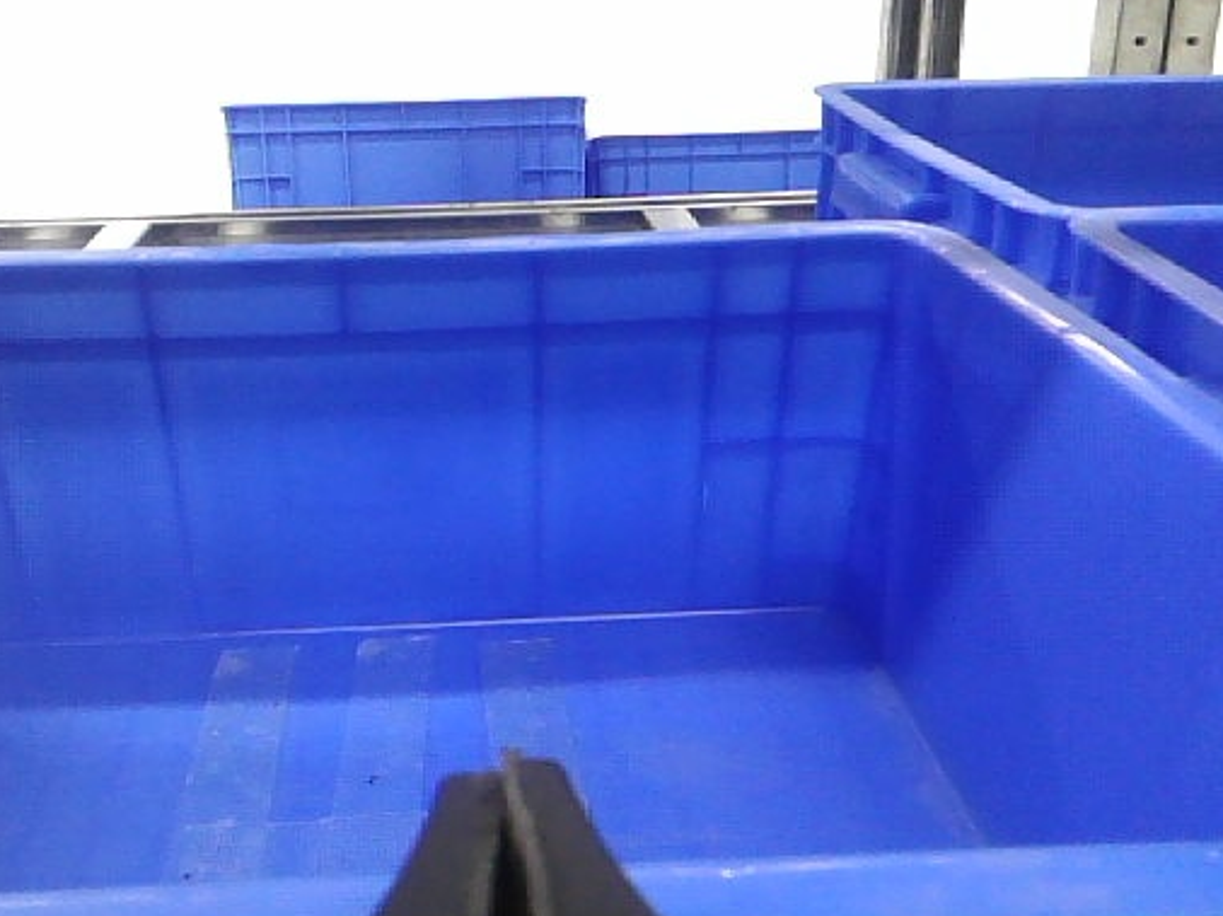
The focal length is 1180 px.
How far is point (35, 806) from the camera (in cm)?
38.6
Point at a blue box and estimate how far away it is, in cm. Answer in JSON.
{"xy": [470, 148], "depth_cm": 118.6}
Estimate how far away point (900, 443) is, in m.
0.412
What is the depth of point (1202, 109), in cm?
66.7
